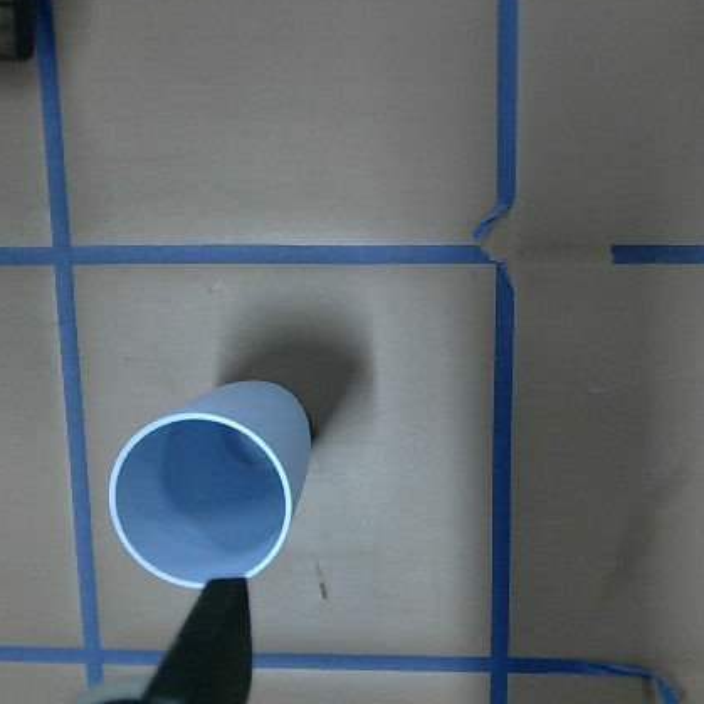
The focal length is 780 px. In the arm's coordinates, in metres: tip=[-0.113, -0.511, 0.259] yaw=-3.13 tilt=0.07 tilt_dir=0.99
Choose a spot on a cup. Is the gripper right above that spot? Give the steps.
Cup: pixel (209, 481)
Where the gripper would land: (473, 330)
Error right in the image ≈ -0.138 m
Error up in the image ≈ -0.073 m
Image right, in the arm's axes = (cos(yaw), sin(yaw)) = (cos(-3.13), sin(-3.13)) = (-1.000, -0.012)
Image up, in the arm's axes = (-sin(yaw), cos(yaw)) = (0.012, -1.000)
Move = error right · image right + error up · image up = -0.138 · (-1.000, -0.012) + (-0.073) · (0.012, -1.000) = (0.137, 0.075) m
New position = tip + move = (-0.113, -0.511) + (0.137, 0.075) = (0.024, -0.436) m
Length of the move = √(0.137² + 0.075²) = 0.156 m
Lined up (within 0.02 m)? 0.156 ≥ 0.02, so no
